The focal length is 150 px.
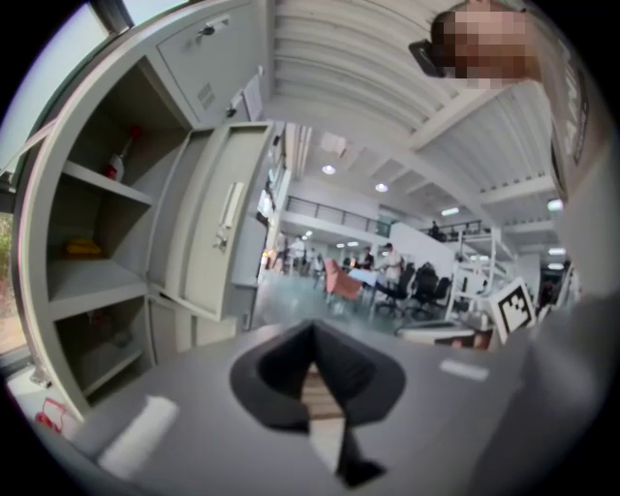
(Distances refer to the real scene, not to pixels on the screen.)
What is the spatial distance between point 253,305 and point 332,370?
695 millimetres

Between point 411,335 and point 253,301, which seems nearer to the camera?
point 411,335

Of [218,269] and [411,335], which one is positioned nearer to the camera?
[411,335]

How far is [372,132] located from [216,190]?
202.6 cm

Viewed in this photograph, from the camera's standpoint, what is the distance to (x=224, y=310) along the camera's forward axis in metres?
0.234

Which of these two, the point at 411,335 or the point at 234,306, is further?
the point at 234,306

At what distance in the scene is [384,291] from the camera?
9.705 feet

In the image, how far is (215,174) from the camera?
25.7 centimetres

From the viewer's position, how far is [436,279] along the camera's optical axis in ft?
10.320

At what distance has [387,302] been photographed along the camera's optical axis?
3.042m

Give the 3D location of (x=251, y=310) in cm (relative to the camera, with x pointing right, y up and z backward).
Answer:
(-30.1, -30.9, -65.9)

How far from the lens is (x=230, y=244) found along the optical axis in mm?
241

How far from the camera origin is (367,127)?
143.7cm

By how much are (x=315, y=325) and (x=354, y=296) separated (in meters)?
2.776

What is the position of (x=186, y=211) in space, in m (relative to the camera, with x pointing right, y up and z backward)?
(-0.265, 0.077, -0.246)

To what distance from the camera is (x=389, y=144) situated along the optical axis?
1.491m

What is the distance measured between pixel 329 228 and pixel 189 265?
5.116 meters

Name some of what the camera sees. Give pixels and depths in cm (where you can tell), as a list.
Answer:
- pale vertical handle (230, 205): 24.9 cm
- lockers (209, 58)
- bottle (116, 164)
